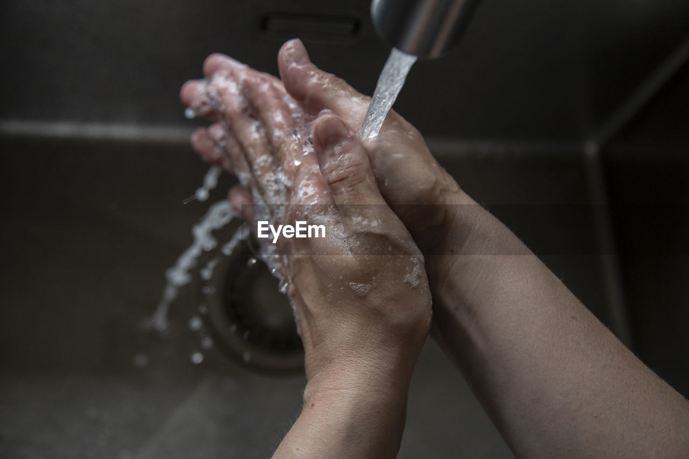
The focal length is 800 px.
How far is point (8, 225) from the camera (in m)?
0.637
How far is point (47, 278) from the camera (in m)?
0.626
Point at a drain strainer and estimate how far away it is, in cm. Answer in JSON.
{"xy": [252, 313], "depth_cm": 62.4}
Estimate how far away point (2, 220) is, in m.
0.638
